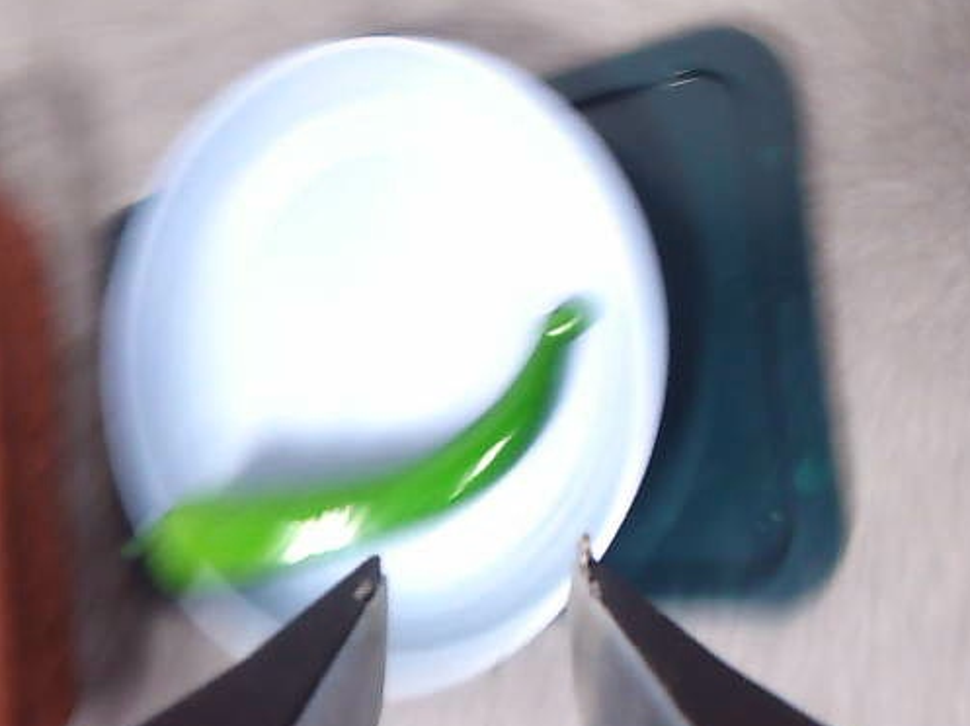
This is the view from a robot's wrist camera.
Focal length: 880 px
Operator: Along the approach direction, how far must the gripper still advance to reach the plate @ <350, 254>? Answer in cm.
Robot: 18.3 cm
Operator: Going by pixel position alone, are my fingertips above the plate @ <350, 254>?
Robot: no
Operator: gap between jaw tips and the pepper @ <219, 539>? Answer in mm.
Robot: 170 mm
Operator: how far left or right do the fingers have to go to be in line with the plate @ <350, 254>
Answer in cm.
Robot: left 4.4 cm
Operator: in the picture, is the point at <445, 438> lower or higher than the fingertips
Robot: higher
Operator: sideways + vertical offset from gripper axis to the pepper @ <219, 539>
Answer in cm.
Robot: left 8.3 cm, then down 6.8 cm
